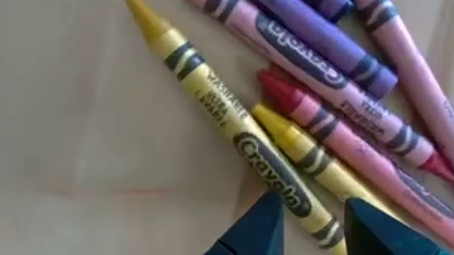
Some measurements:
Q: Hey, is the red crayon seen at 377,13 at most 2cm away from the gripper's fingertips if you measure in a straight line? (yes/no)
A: no
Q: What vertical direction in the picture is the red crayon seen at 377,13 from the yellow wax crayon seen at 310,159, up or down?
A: up
